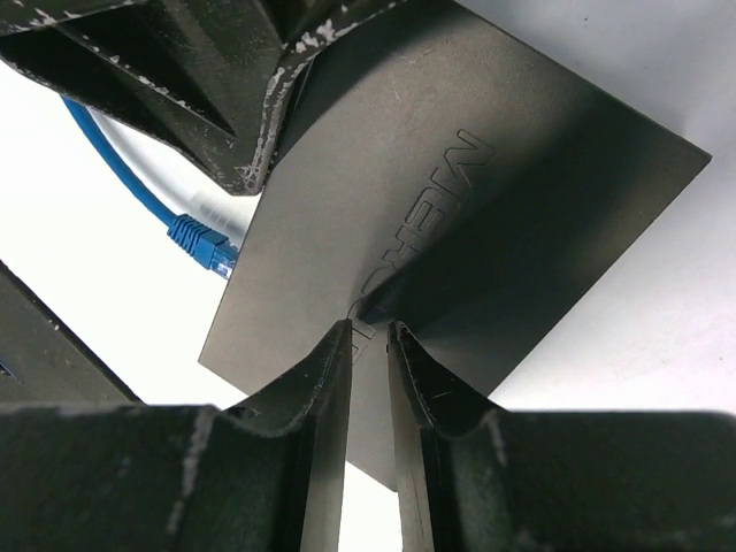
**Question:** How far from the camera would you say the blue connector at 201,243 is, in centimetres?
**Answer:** 18.3

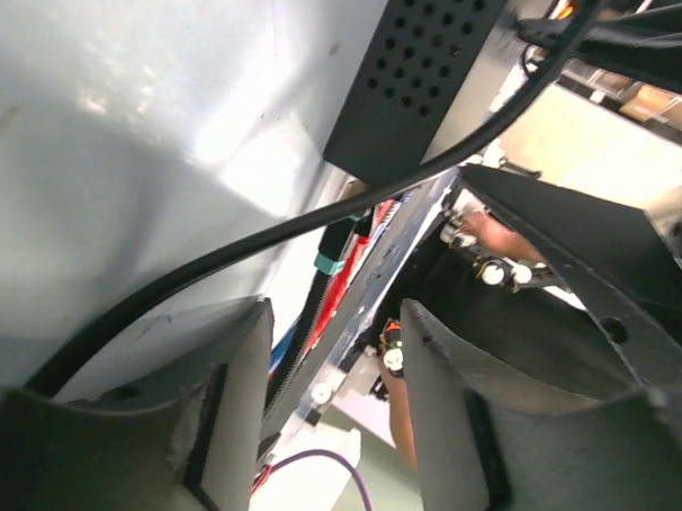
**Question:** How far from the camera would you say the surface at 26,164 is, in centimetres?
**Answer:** 4.8

